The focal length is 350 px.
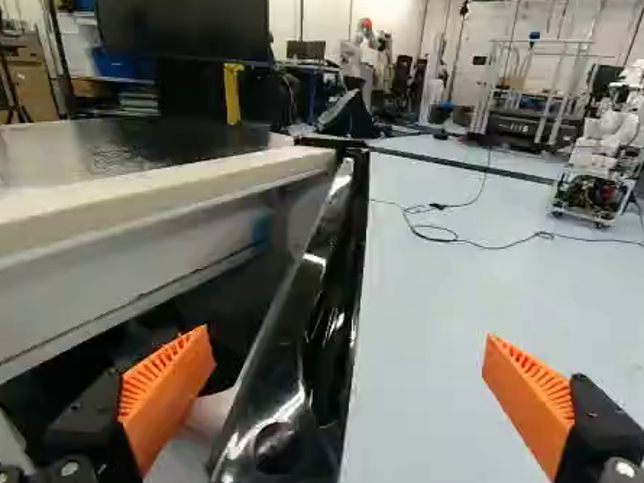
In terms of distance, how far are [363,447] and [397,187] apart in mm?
2940

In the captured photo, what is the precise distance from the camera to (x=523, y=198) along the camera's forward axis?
3300mm

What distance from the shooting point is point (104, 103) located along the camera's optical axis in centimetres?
422.9

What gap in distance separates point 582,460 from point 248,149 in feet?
1.38

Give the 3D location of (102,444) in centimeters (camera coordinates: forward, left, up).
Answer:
(11.1, 7.0, -6.5)

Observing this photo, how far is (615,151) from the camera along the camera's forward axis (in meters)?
2.45

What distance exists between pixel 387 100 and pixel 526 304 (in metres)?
7.20

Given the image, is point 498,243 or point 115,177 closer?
point 115,177

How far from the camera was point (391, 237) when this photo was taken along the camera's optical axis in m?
2.27

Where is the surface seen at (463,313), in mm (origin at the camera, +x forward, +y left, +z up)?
(1500, -643, -327)

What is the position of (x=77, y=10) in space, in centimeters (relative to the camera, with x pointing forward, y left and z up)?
(344.2, 222.6, 210.4)

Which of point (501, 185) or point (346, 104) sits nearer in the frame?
point (501, 185)

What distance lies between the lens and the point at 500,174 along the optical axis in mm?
4152

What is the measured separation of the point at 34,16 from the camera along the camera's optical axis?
370.2 centimetres

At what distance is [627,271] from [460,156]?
129.81 inches

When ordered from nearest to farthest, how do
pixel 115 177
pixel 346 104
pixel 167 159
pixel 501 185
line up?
pixel 115 177 < pixel 167 159 < pixel 501 185 < pixel 346 104

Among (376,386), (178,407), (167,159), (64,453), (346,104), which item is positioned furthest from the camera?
(346,104)

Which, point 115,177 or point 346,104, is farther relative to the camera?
point 346,104

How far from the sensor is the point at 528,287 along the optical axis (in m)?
1.76

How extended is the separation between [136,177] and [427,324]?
1302 mm

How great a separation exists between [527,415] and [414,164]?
4683 mm

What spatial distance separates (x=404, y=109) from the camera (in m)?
8.23

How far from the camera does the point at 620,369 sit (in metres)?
1.24
